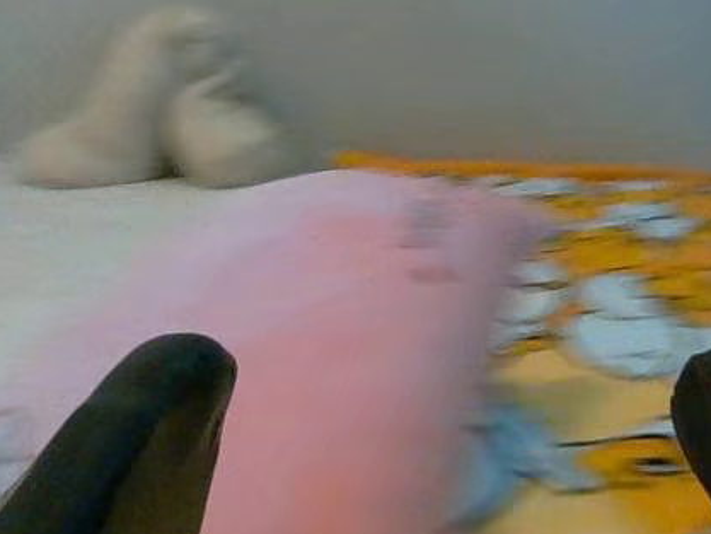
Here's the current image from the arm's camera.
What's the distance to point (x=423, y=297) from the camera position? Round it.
30 cm
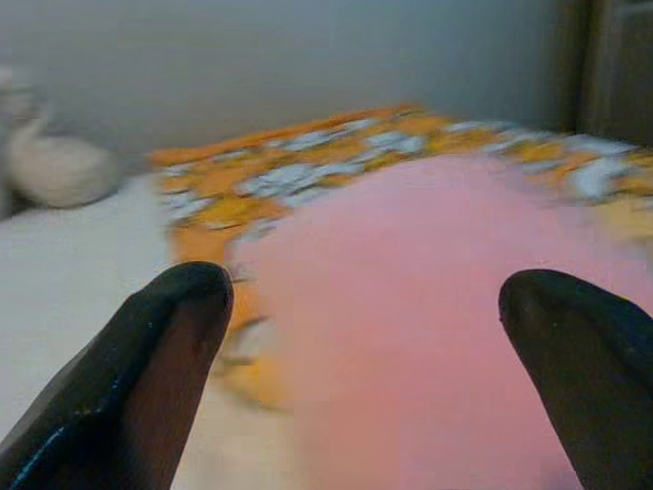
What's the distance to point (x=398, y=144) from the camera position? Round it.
104 cm
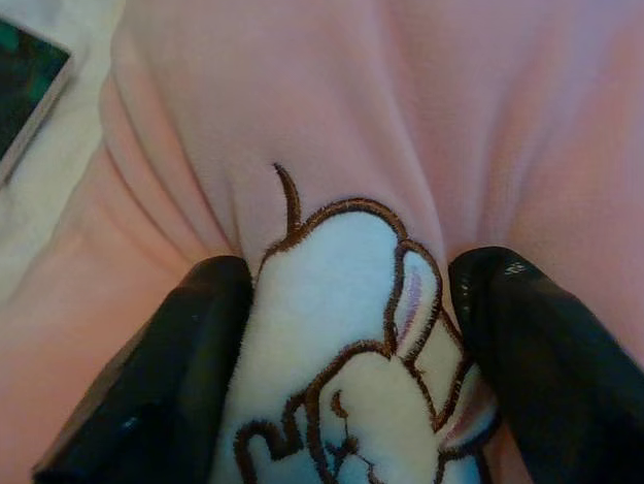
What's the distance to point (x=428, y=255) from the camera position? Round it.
9 cm
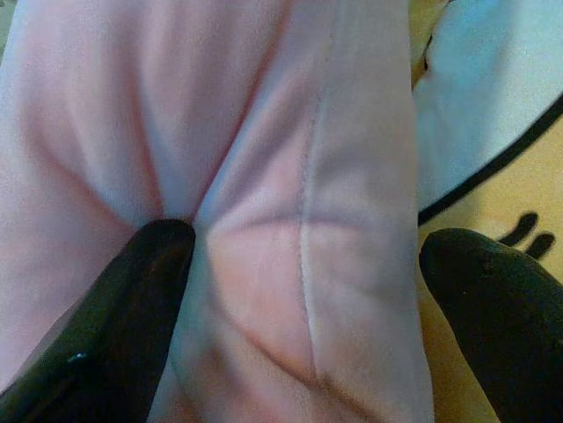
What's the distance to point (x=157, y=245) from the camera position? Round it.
8 cm
